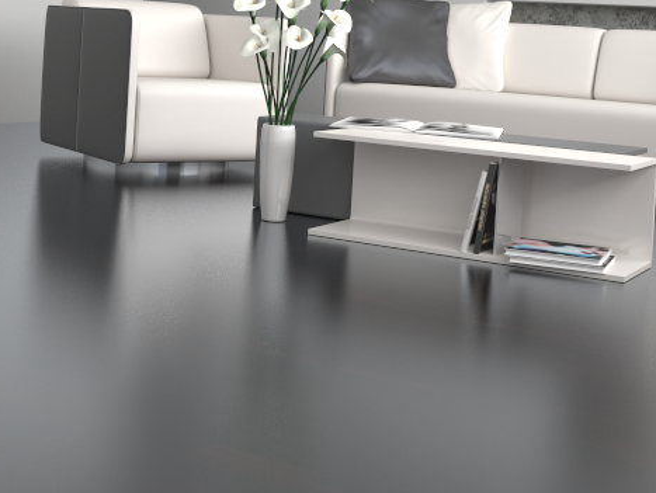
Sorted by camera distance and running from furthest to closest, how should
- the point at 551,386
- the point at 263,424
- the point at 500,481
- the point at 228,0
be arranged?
the point at 228,0, the point at 551,386, the point at 263,424, the point at 500,481

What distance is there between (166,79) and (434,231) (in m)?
1.58

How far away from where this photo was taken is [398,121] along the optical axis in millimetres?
4156

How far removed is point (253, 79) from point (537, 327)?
277 cm

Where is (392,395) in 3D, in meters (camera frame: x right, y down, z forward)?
(0.11, 0.26, 2.24)

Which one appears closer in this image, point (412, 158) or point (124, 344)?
point (124, 344)

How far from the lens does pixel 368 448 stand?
196 cm

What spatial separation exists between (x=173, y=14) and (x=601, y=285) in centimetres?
286

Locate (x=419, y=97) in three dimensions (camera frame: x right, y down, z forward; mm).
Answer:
(413, -669, 5570)

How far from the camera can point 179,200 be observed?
4353 mm

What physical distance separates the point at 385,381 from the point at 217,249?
1258 mm

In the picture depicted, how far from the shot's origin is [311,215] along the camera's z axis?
165 inches

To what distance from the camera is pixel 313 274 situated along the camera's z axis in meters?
3.23

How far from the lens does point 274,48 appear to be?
3.79m

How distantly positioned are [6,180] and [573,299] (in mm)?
2330

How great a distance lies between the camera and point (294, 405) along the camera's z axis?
7.05 feet

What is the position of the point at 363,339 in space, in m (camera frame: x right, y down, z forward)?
(0.07, 0.19, 2.61)

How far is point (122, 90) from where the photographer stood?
479cm

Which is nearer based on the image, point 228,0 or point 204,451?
point 204,451

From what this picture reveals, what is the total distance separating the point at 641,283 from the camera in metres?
3.40

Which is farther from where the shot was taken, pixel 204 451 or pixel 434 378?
pixel 434 378

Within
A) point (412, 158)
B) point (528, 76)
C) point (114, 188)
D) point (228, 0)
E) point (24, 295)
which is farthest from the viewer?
point (228, 0)

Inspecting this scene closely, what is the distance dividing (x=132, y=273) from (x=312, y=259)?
0.55m
